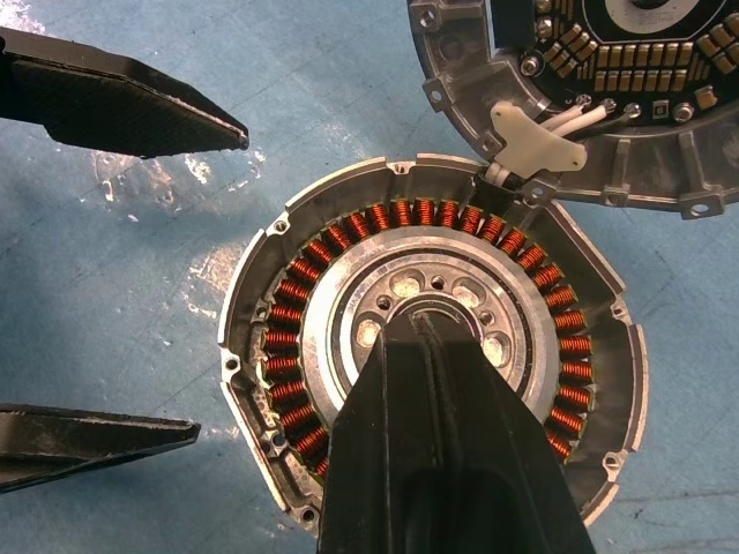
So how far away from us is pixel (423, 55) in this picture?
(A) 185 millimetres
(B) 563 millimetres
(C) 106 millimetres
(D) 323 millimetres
C

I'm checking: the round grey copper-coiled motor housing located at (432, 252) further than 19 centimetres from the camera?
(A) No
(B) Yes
A

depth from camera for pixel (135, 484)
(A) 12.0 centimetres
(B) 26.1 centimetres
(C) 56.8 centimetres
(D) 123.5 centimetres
A

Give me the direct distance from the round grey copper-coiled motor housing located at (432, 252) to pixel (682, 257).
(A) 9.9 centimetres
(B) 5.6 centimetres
A

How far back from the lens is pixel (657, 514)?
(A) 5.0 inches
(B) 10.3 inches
A

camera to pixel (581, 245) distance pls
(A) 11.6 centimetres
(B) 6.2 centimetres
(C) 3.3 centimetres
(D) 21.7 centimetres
A

